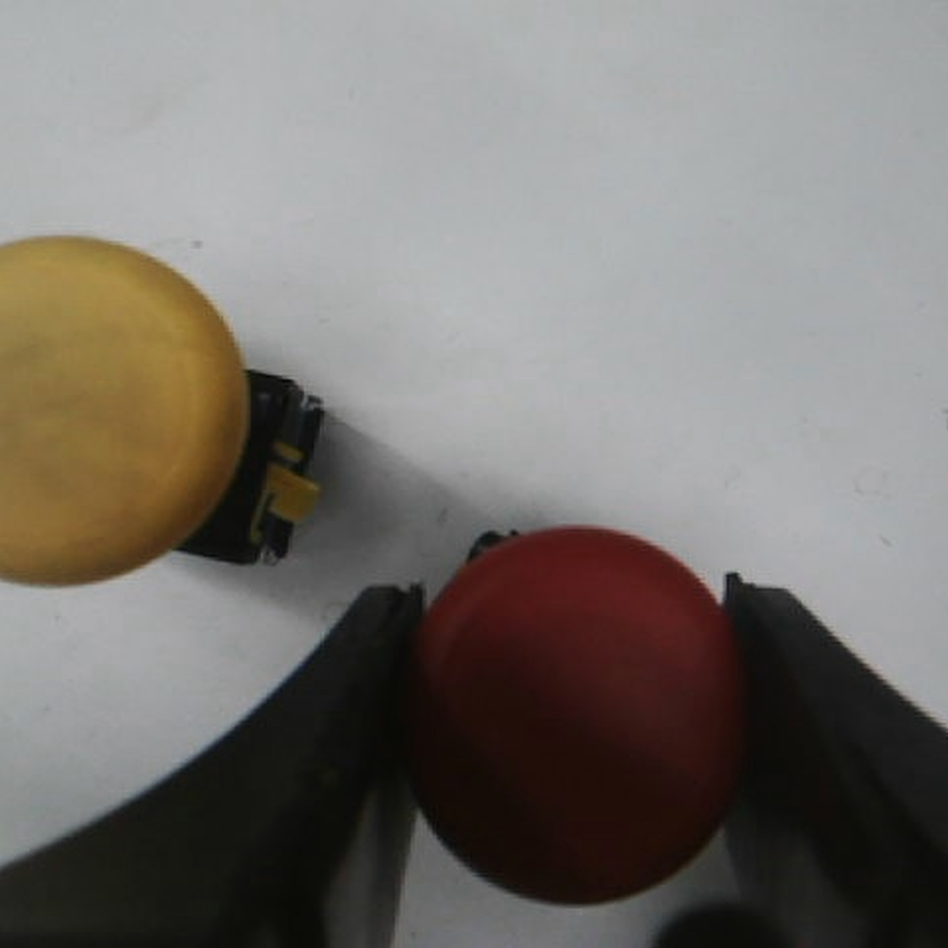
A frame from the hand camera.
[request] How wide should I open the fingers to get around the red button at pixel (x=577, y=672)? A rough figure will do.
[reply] 4 cm.
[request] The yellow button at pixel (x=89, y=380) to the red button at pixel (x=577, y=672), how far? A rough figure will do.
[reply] 6 cm.
